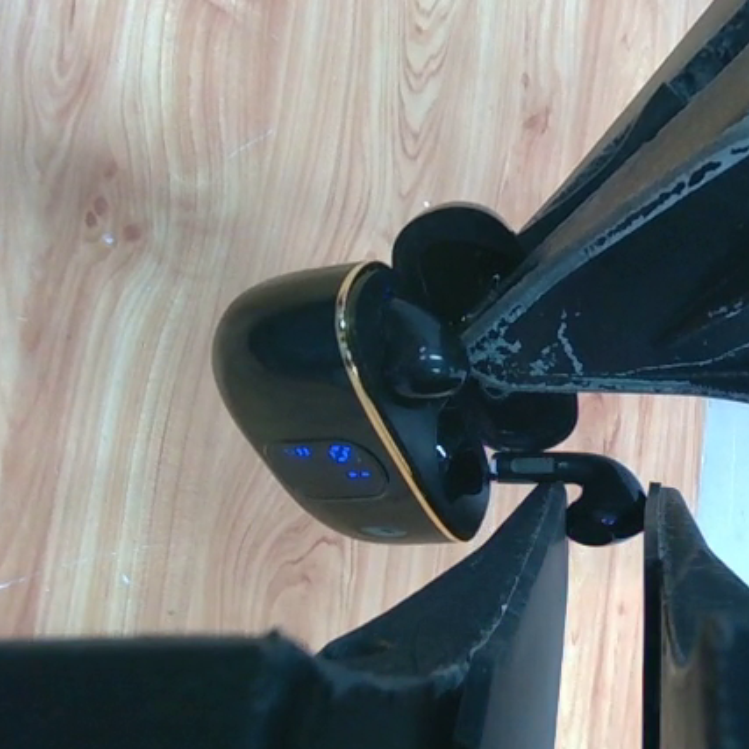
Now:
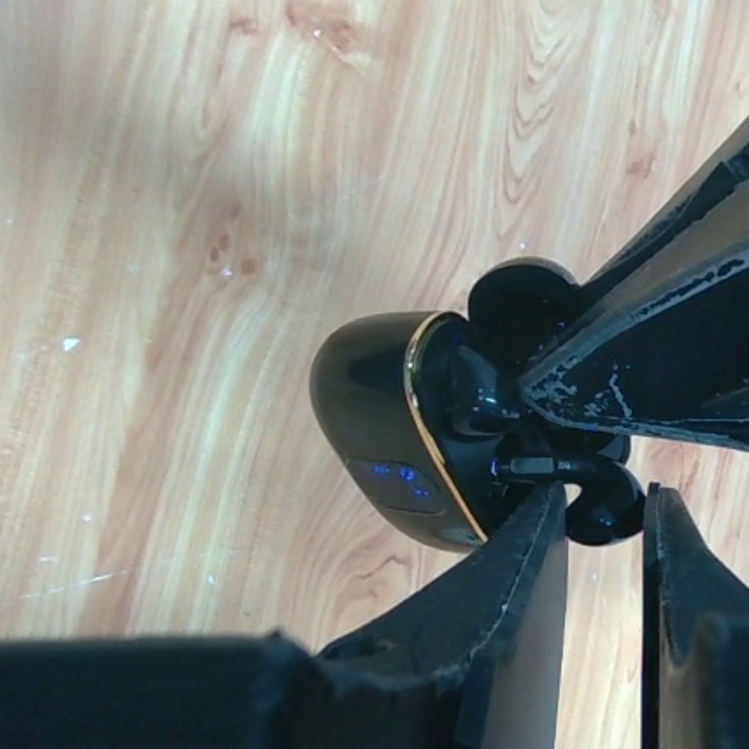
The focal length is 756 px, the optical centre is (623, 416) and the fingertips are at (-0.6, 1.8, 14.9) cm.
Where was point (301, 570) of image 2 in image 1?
[225, 561]
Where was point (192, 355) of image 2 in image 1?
[76, 333]
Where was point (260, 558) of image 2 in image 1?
[179, 551]
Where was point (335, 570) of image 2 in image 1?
[263, 558]
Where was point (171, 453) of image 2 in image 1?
[63, 444]
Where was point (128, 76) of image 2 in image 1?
out of view
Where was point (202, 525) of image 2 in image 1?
[109, 520]
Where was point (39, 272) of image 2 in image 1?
out of view
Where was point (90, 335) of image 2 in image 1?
out of view
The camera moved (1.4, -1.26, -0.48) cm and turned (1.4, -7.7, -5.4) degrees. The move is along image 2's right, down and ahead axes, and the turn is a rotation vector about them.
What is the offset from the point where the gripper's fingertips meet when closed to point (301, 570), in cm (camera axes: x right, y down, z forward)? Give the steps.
Same point in image 1: (225, 561)
Lens distortion: small
With the camera's turn undone = (225, 561) rotated by (-1.4, 7.7, 5.4) degrees = (334, 540)
Disparity in x = 334 - 301 = 33 px
Pixels from centre = 334 - 623 = -289 px
Depth = (focal length × move right - pixels from centre × move ahead) / disparity = (756 × 1.4 - (-289) × (-0.48)) / 33 = (1058.4 - 138.72) / 33 = 919.68 / 33 = 27.9 cm
Right of the camera = (x - centre x) × depth / focal length = (301 - 623) × 27.9 / 756 = -11.9 cm
Down from the camera = (y - centre y) × depth / focal length = (570 - 416) × 27.9 / 756 = 5.7 cm
From the fingertips = (right, down, depth) - fingertips = (-11.9, 5.7, 27.9) - (-0.6, 1.8, 14.9) = (-11.3, 3.9, 13.0) cm
Would the fingertips close on that exact spot? no
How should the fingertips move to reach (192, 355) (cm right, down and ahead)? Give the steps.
Same point in image 1: (76, 333)
Lens distortion: small
With the camera's turn undone = (76, 333) rotated by (-1.4, 7.7, 5.4) degrees = (227, 315)
Disparity in y = 315 - 355 = -40 px
Pixels from centre = 315 - 416 = -101 px
Depth = (focal length × move down - pixels from centre × move ahead) / disparity = (756 × (-1.26) - (-101) × (-0.48)) / (-40) = (-952.56 - 48.48) / (-40) = -1001.04 / (-40) = 25.0 cm
Right of the camera ≈ -14.4 cm
Down from the camera ≈ -2.1 cm
From the fingertips = (right, down, depth) - fingertips = (-14.4, -2.1, 25.0) - (-0.6, 1.8, 14.9) = (-13.8, -3.9, 10.1) cm
Would the fingertips close on that exact spot? no
